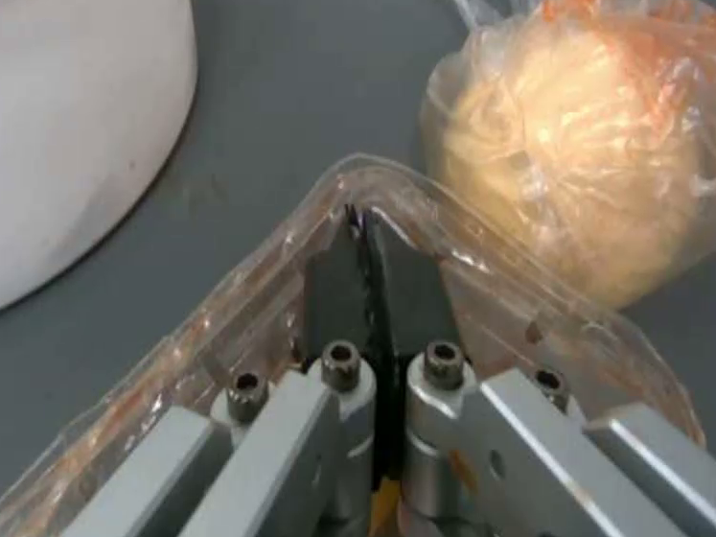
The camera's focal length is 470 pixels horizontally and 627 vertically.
**Pick the farther one: pixel [598, 187] or pixel [96, 329].
1. pixel [598, 187]
2. pixel [96, 329]**
2

**Given pixel [74, 461] and pixel [423, 278], return the one closer to the camera.
1. pixel [74, 461]
2. pixel [423, 278]**
2

**Let me know the depth of pixel [698, 312].
1. 0.311 metres
2. 0.633 metres
3. 0.153 metres**
3

**From this vantage point, how far off is pixel [109, 433]?
1. 0.144 metres
2. 0.307 metres
3. 0.211 metres**
1

